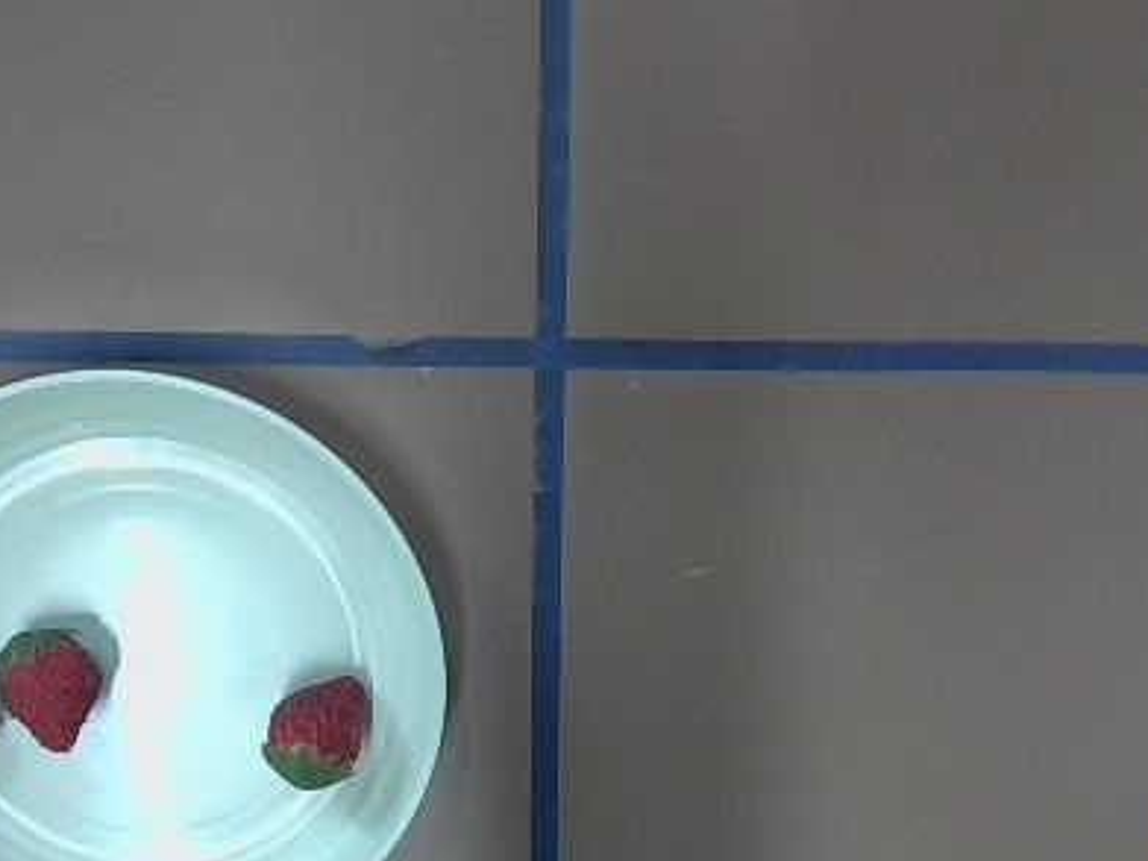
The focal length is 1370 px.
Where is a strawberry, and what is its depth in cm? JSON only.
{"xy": [315, 730], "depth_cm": 43.4}
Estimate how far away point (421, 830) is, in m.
0.479
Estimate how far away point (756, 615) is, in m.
0.473
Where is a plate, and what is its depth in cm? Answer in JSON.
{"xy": [139, 509], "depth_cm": 44.0}
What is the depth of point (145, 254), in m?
0.431
